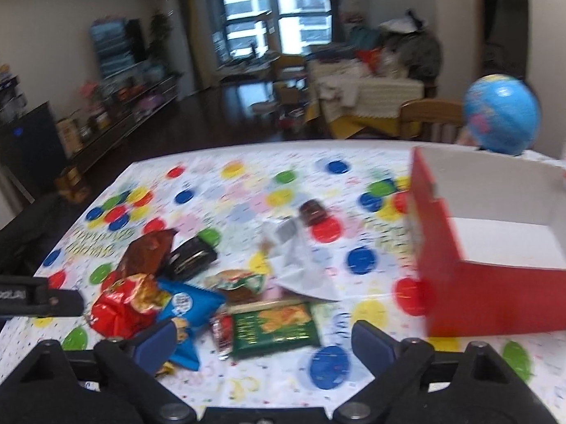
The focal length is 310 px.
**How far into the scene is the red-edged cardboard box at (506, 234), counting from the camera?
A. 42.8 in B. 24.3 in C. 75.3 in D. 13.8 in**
D

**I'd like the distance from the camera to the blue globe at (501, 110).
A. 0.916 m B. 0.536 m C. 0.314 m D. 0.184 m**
C

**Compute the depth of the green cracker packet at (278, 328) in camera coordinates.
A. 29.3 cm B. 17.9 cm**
A

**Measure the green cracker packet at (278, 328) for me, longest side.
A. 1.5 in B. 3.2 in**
B

